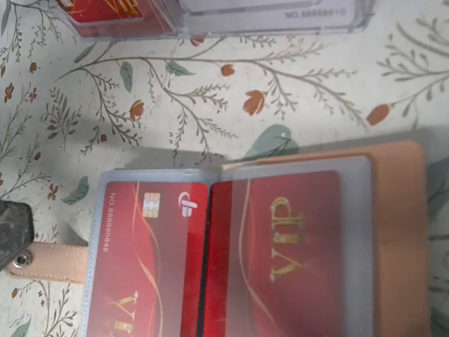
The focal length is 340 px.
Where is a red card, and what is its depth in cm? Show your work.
Location: (272, 332)
Edges: (204, 316), (343, 314)
Size in the image = √((343 - 204)² + (316 - 314)²) = 139 px
True size ≈ 5.2 cm
Depth = focal length · true size / size in the image = 340 · 5.2 / 139 = 12.7 cm
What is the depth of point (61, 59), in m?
0.27
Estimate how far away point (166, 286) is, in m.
0.15
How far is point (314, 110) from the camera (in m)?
0.14
